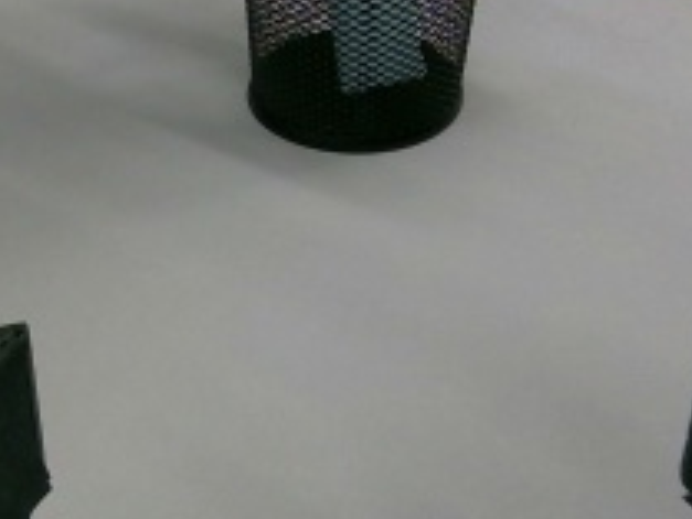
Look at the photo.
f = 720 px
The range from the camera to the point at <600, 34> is 32.9 centimetres.
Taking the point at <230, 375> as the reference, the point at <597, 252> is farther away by 3.8 centimetres.
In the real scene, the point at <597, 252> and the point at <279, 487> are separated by 12.2 centimetres, point to point.
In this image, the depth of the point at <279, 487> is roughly 16.1 centimetres.
